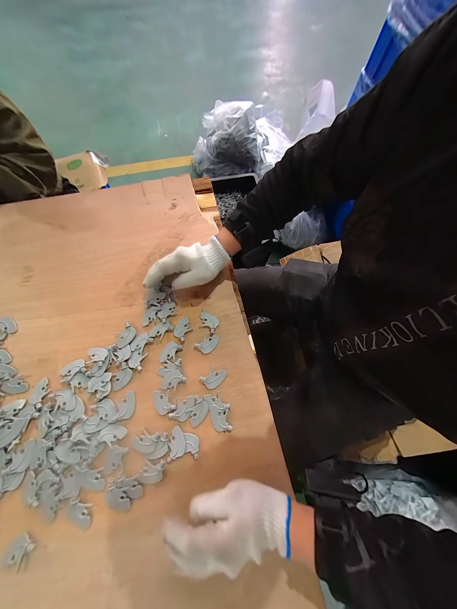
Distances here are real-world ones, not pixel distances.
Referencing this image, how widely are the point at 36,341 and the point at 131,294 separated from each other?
198mm

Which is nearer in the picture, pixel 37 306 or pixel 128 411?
pixel 128 411

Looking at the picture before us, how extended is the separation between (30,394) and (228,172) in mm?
1236

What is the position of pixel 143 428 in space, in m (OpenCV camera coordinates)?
(-0.147, 0.213, 0.342)

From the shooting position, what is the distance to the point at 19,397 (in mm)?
355

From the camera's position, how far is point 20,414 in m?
0.343

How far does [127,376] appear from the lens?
14.38 inches

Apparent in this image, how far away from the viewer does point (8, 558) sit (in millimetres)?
286

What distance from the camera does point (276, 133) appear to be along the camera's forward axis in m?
1.233

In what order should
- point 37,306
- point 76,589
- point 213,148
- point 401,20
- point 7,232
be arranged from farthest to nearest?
point 213,148, point 401,20, point 7,232, point 37,306, point 76,589

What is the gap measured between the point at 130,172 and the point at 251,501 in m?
1.746

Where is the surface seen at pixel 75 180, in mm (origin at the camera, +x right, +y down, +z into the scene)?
(-696, -566, 902)

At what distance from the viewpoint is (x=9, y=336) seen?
0.391 m

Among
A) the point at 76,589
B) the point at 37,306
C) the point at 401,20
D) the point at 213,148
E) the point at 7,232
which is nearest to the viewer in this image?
the point at 76,589

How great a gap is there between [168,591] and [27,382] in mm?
394

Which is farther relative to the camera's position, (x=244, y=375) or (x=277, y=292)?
(x=277, y=292)

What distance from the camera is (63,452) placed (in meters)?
0.324

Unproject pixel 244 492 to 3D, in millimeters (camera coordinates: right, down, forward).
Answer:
(22, 260, 275)

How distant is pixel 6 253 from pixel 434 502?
4.117ft

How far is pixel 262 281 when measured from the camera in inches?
20.94

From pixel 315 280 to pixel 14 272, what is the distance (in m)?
0.695

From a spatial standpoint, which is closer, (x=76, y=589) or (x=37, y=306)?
(x=76, y=589)

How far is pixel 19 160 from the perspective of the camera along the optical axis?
51.2 cm
